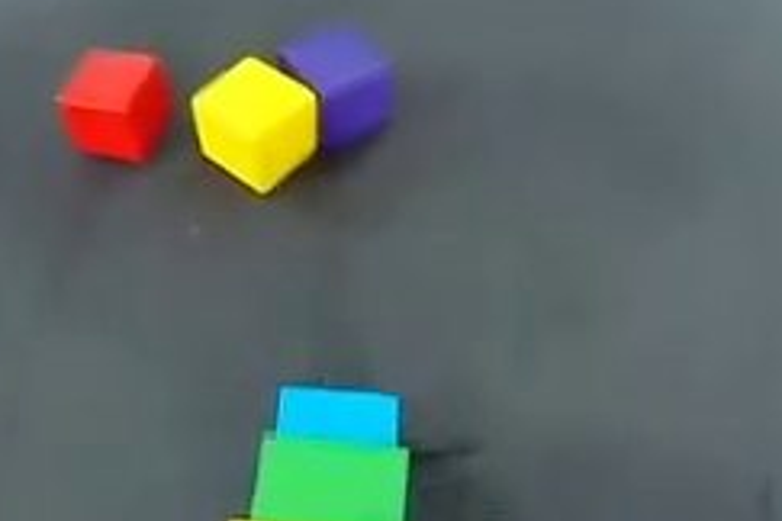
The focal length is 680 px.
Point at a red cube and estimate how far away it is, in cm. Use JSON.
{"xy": [117, 91], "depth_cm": 22.5}
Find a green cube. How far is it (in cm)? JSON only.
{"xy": [349, 487], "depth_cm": 13.5}
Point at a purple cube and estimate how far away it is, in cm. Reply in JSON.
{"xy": [339, 65], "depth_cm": 22.9}
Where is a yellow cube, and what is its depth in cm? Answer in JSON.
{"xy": [255, 114], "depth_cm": 21.8}
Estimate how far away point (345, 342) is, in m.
0.21
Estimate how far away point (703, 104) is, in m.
0.27
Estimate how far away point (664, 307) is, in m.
0.22
